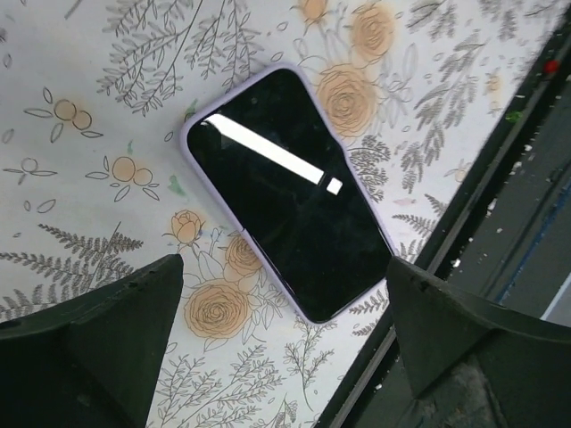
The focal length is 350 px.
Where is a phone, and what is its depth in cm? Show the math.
Position in the image: (264, 151)
Opposite edges: (240, 231), (348, 161)
Apparent size = √((348 - 240)² + (231 - 161)²) = 129 px
Actual size ≈ 7.4 cm
Distance from the camera = focal length × actual size / apparent size = 350 × 7.4 / 129 = 20.1 cm
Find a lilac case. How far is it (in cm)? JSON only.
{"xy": [252, 80], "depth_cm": 17.6}
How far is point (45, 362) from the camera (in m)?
0.065
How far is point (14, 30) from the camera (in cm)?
15.1
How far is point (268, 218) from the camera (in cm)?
19.6
